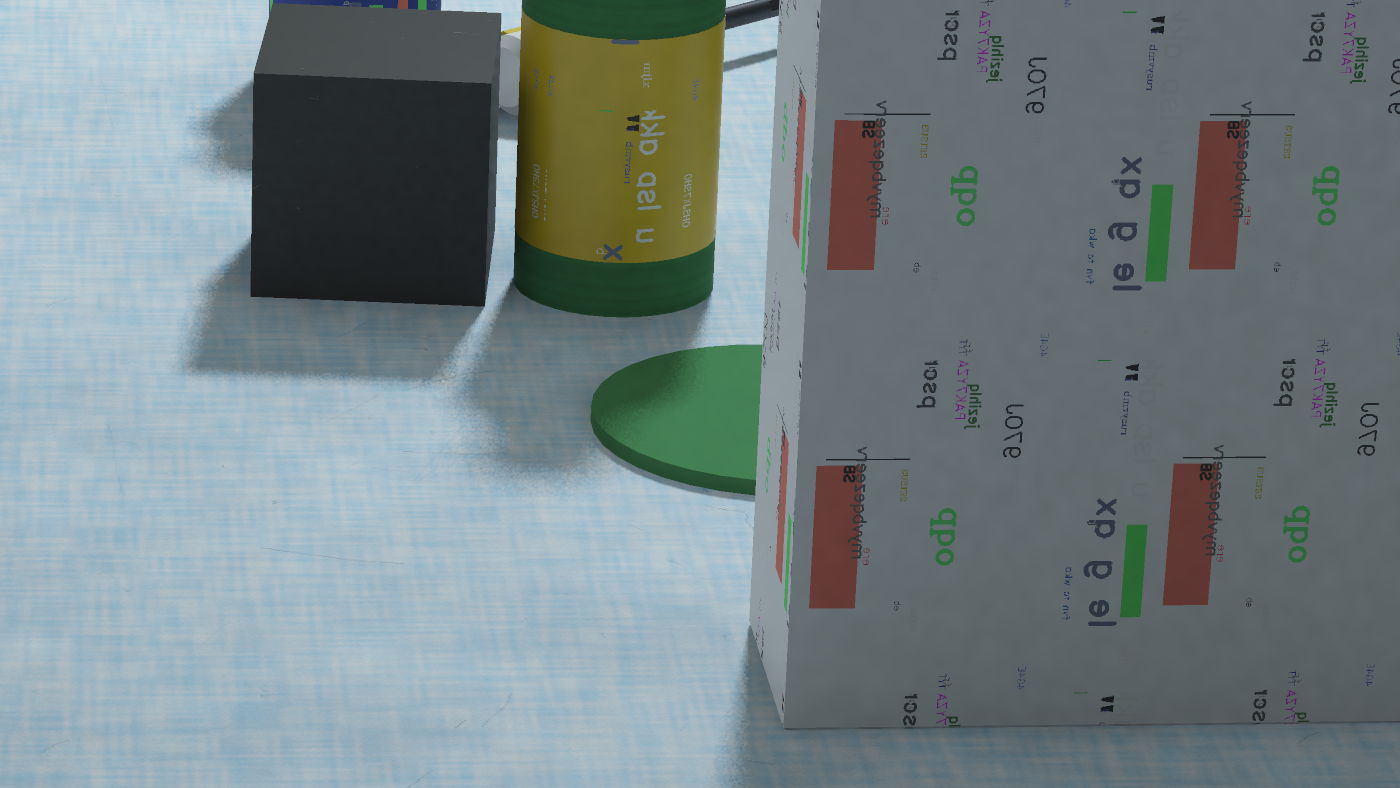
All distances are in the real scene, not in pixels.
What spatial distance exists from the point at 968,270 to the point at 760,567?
0.340ft

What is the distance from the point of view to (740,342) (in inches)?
56.47

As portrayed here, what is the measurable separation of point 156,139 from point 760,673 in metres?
0.39

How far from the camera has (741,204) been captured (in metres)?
1.53

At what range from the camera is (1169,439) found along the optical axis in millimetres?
1197

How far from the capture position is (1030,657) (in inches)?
47.73

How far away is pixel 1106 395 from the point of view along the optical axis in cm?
119.2

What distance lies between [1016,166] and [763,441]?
105 mm

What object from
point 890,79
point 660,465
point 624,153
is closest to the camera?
point 890,79

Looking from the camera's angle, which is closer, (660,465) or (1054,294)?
(1054,294)

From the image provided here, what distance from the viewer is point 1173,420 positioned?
119.6 cm

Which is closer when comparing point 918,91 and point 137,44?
point 918,91

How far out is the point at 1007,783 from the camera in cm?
119.2

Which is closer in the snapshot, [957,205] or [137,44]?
[957,205]

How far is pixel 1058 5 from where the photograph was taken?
1.16 m

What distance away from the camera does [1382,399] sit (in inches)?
47.24

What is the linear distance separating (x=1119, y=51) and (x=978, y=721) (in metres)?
0.15

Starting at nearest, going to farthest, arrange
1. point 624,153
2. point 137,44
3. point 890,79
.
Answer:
point 890,79, point 624,153, point 137,44

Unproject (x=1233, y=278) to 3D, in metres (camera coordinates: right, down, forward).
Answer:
(0.113, -0.024, 1.186)

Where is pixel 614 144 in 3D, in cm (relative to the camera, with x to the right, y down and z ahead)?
(-2.2, -6.4, 143.1)

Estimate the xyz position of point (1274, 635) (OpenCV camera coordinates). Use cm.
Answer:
(12.5, 5.3, 121.7)

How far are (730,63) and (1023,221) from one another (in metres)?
0.48

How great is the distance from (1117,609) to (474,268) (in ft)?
0.95
